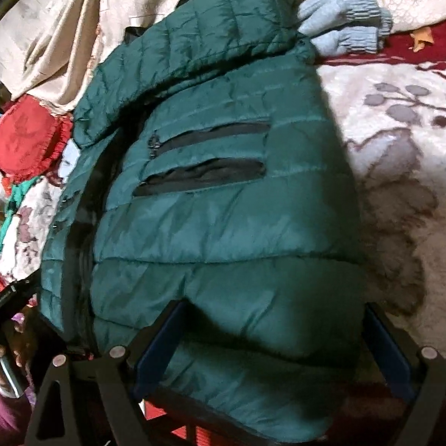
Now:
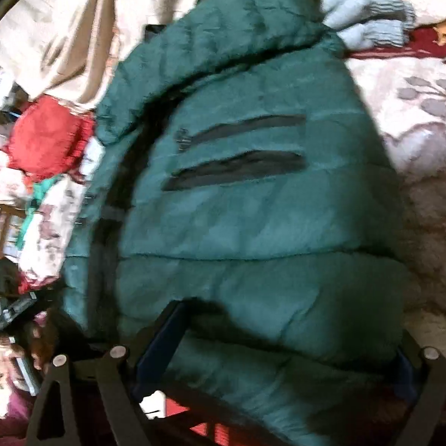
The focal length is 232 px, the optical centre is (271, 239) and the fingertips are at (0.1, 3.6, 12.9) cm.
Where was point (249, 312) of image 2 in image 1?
[213, 313]
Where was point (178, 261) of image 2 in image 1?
[147, 265]
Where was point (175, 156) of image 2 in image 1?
[146, 162]
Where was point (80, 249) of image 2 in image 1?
[56, 253]
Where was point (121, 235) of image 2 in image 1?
[94, 239]
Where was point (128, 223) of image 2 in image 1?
[101, 228]
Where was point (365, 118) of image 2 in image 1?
[328, 125]
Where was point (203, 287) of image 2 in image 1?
[170, 289]
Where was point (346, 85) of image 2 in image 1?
[312, 92]
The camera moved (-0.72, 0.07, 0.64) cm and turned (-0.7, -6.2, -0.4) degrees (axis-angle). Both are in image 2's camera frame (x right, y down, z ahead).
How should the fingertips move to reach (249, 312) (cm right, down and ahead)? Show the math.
In image 1: (213, 313)
Lens distortion: too large to triangulate
Depth by eye ≈ 9.9 cm
Right of the camera = (x - centre x) * depth / focal length = (249 - 271) * 9.9 / 232 = -0.9 cm
Down from the camera = (y - centre y) * depth / focal length = (312 - 239) * 9.9 / 232 = 3.1 cm
Offset = (right, down, depth) - fingertips = (-0.9, 3.1, 9.9) - (0.1, 3.6, 12.9) = (-1.0, -0.5, -3.0) cm
If I closed now, would that point be between the fingertips? maybe
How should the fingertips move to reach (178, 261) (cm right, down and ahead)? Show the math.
In image 1: (147, 265)
Lens distortion: too large to triangulate
Depth by eye ≈ 12.9 cm
Right of the camera ≈ -5.5 cm
Down from the camera ≈ 1.3 cm
Offset = (right, down, depth) - fingertips = (-5.5, 1.3, 12.9) - (0.1, 3.6, 12.9) = (-5.6, -2.3, 0.0) cm
If I closed now, would that point be between the fingertips? no
